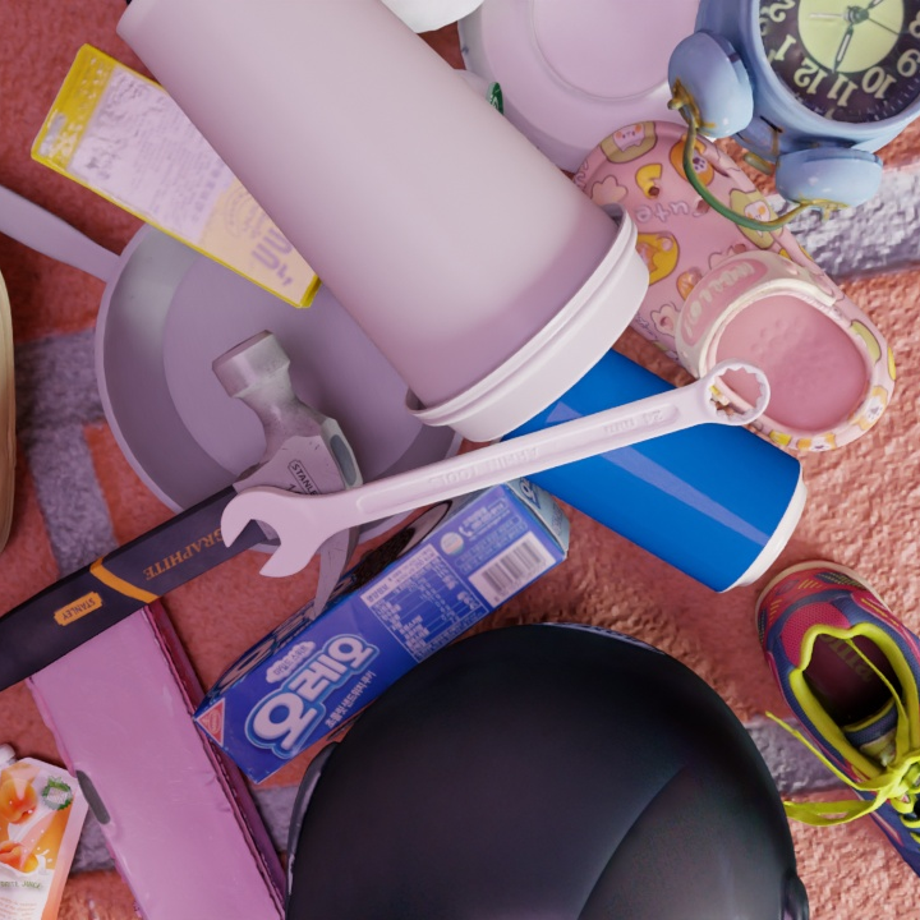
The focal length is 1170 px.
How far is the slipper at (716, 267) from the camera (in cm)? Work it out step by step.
Edges: (602, 140), (855, 440)
Physical size across the view ≈ 19.0 cm
Size in pixels = √((855 - 602)² + (440 - 140)²) = 392 px
Distance from the camera = focal length × physical size / size in pixels = 1170 × 19.0 / 392 = 56.7 cm
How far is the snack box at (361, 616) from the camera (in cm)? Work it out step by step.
Edges: (216, 745), (548, 495)
Physical size across the view ≈ 22.8 cm
Size in pixels = √((548 - 216)² + (745 - 495)²) = 416 px
Distance from the camera = focal length × physical size / size in pixels = 1170 × 22.8 / 416 = 64.1 cm
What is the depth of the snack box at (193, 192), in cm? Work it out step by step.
Edges: (41, 125), (319, 283)
Physical size across the view ≈ 15.5 cm
Size in pixels = √((319 - 41)² + (283 - 125)²) = 320 px
Distance from the camera = focal length × physical size / size in pixels = 1170 × 15.5 / 320 = 56.7 cm
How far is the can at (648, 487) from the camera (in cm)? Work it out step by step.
Edges: (548, 405), (783, 547)
Physical size across the view ≈ 13.8 cm
Size in pixels = √((783 - 548)² + (547 - 405)²) = 275 px
Distance from the camera = focal length × physical size / size in pixels = 1170 × 13.8 / 275 = 58.7 cm
